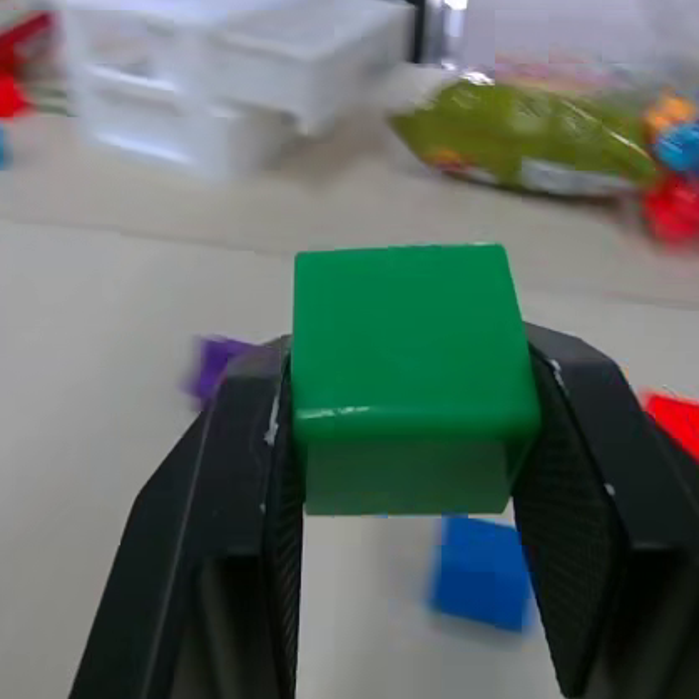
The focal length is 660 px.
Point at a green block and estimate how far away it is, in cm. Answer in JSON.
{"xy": [407, 372], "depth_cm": 7.9}
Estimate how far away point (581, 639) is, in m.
0.065
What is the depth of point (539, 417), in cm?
7.6
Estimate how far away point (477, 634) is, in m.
0.187
